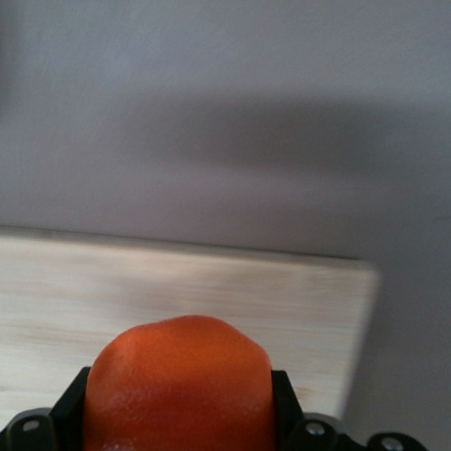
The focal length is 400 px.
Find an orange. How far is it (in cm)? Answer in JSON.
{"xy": [179, 401], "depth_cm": 11.9}
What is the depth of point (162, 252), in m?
0.22
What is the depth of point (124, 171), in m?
0.21
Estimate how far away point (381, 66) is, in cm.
19.2
